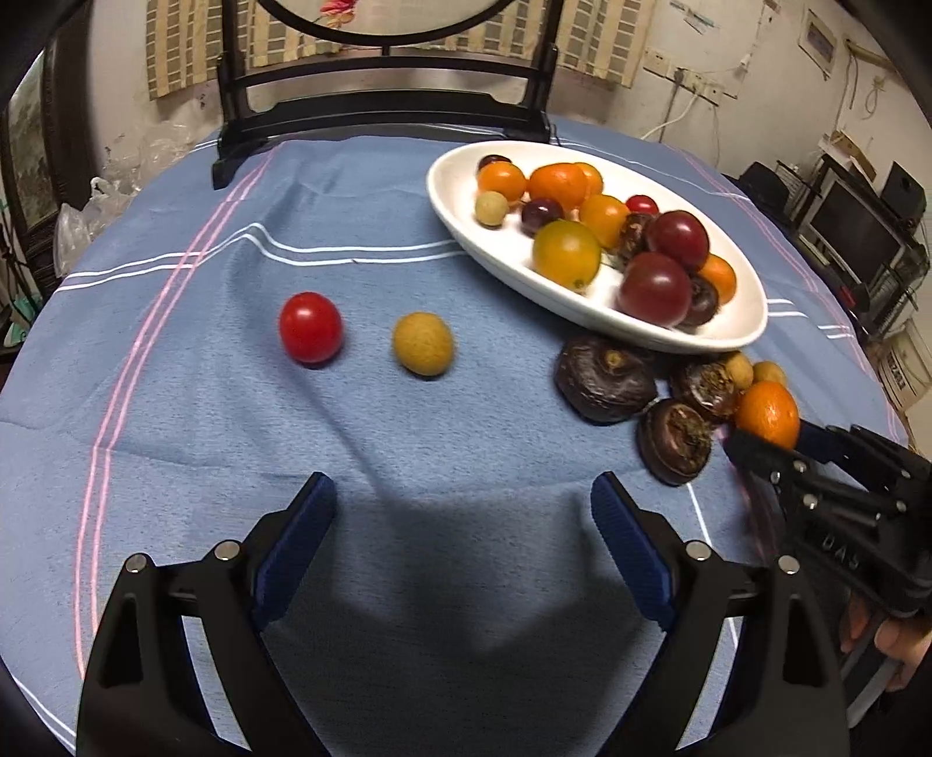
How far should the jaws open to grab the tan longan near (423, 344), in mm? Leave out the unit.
26

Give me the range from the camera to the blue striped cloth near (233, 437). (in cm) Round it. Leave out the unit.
12

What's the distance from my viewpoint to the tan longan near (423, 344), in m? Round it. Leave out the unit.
0.14

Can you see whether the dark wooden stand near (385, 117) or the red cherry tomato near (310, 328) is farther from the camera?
dark wooden stand

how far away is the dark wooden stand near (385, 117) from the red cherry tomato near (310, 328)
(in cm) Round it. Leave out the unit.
31

